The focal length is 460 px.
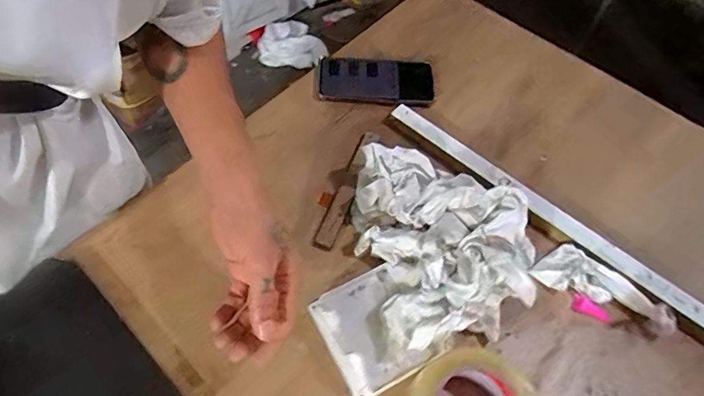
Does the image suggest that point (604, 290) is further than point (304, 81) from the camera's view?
No

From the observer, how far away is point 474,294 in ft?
1.432

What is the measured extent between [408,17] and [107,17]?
0.590m

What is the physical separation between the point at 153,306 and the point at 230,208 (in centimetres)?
17.2

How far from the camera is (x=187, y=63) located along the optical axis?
396mm

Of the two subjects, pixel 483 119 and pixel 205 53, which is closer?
pixel 205 53

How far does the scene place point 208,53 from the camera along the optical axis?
40.4cm

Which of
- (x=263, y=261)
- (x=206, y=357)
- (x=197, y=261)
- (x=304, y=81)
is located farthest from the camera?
(x=304, y=81)

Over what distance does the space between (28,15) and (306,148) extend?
41.0 cm

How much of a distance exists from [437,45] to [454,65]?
5.5 centimetres

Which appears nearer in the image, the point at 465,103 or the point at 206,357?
the point at 206,357

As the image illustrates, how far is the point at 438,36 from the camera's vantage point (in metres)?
0.750

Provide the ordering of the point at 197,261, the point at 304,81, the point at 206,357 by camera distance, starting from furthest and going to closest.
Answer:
1. the point at 304,81
2. the point at 197,261
3. the point at 206,357

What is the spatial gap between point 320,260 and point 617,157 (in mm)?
503

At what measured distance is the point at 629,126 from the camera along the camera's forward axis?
2.270ft

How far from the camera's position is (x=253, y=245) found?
0.377 m

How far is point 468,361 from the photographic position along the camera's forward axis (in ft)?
1.481

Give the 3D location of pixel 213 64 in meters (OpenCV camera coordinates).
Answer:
(-0.125, -0.120, 0.405)

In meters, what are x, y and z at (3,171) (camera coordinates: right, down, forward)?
(-0.243, -0.018, 0.303)

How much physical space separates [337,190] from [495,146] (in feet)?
0.872

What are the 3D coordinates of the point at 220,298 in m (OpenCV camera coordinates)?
(-0.142, 0.108, 0.491)

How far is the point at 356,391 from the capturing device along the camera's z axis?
46.4 cm

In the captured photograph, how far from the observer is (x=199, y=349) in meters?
0.463
